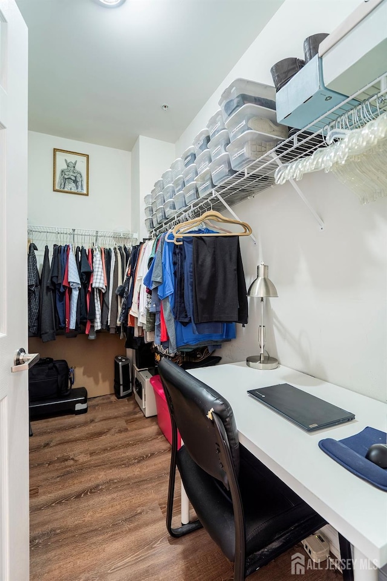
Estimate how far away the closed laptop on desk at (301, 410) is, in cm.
93.0
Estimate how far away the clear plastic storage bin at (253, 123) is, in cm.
121.1
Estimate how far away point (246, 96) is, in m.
1.226
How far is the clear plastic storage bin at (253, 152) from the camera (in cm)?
125.7
